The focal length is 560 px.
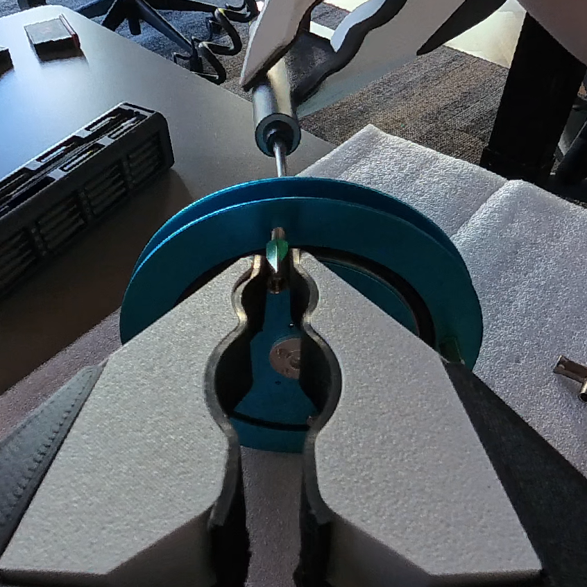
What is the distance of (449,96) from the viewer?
1.899m

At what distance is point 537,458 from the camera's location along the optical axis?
0.078m

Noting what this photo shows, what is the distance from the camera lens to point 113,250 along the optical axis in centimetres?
32.2

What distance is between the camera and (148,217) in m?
0.344

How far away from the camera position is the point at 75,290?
300 mm

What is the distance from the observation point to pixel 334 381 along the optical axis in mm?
92

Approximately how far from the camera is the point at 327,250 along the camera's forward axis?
163mm

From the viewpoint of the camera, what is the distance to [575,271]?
0.301 m
